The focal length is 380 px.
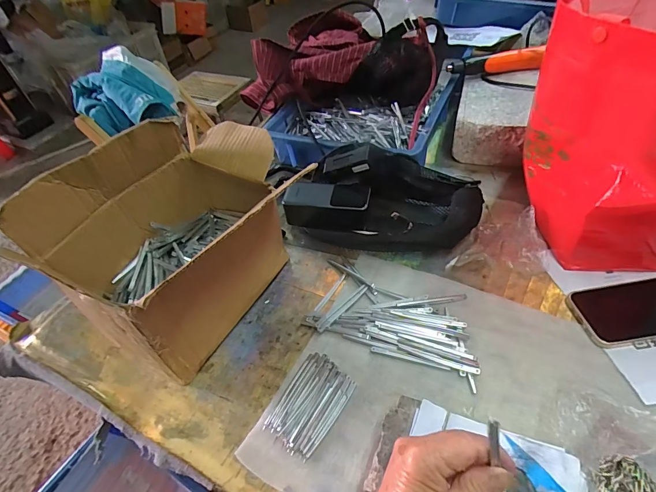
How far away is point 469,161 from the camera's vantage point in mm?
640

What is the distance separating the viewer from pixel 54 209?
37.8 cm

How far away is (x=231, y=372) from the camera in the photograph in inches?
17.47

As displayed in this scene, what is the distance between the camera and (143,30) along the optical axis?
1683mm

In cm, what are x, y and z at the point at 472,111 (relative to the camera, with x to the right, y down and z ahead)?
(23.5, -21.9, 61.4)

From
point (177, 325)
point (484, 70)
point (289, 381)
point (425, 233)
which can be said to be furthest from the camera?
point (484, 70)

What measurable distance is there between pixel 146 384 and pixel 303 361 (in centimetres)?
18.5

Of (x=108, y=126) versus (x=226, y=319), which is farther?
(x=108, y=126)

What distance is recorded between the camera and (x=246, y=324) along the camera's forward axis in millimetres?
488

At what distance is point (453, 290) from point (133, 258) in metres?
0.404

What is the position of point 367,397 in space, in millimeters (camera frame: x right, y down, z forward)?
(43, 163, 406)

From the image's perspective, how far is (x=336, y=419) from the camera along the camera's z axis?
39.2 cm

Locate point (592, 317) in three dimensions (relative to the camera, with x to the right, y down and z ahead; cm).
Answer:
(36.7, 9.9, 52.3)

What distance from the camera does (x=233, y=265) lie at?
0.415 metres

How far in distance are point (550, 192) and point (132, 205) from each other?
0.529 metres

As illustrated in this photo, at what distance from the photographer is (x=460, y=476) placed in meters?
0.260

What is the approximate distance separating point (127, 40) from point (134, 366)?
1674mm

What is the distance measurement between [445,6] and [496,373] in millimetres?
783

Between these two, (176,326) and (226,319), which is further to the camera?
(226,319)

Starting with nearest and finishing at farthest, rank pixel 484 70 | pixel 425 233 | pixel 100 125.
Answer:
pixel 425 233 → pixel 484 70 → pixel 100 125

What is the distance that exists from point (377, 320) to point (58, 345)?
16.72 inches

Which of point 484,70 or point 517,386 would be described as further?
point 484,70

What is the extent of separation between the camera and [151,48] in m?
1.697
